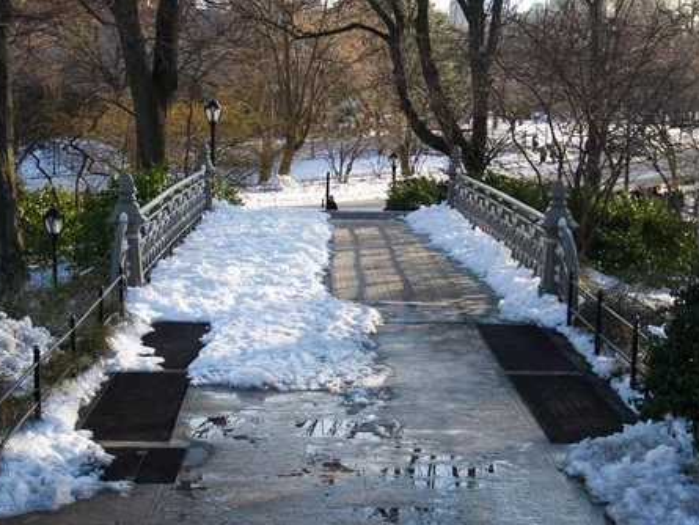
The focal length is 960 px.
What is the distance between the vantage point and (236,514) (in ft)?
21.3

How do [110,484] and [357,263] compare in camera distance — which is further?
[357,263]

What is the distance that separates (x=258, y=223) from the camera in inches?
751

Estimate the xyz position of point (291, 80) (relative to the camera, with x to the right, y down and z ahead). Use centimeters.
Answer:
(-351, -1093, 5758)

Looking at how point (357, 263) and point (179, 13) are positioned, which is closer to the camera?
point (357, 263)

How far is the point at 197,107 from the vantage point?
47177 millimetres

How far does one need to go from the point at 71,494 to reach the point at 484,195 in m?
13.2

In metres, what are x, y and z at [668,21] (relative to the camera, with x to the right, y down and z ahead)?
(8.85, -6.70, 26.84)

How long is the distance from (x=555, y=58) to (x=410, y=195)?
1065cm

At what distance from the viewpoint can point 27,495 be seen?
659cm

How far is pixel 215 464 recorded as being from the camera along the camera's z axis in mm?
7426

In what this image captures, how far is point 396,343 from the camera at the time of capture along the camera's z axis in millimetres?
11122

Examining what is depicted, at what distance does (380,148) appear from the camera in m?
65.4

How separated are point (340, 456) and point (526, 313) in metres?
5.48

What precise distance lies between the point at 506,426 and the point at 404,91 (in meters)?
23.3

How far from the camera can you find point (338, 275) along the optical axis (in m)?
14.9

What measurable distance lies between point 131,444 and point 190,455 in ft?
1.86

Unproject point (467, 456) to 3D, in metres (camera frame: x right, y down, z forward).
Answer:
(0.94, 1.55, 7.66)

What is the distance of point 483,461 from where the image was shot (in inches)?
298

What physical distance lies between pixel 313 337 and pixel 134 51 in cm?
1371

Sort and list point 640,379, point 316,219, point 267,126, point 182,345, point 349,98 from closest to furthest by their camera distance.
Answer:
point 640,379 → point 182,345 → point 316,219 → point 267,126 → point 349,98

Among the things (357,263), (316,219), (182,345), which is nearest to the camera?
(182,345)
